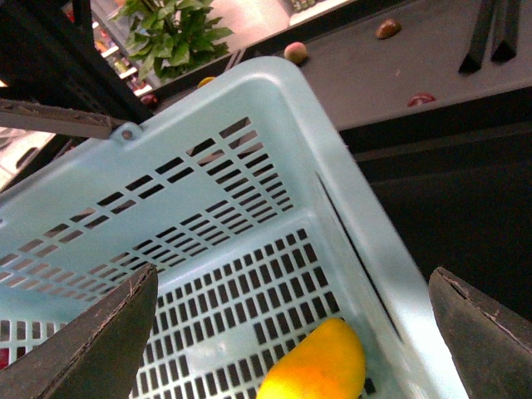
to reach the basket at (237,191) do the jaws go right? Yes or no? no
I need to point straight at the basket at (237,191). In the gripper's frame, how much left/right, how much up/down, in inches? left 1.4 inches / down 2.8 inches
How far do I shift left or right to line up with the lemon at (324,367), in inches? right 1.4 inches
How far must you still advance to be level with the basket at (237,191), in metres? 0.189 metres
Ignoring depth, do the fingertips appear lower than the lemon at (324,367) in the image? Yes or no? no
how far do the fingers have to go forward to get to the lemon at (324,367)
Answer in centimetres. 7.8 centimetres
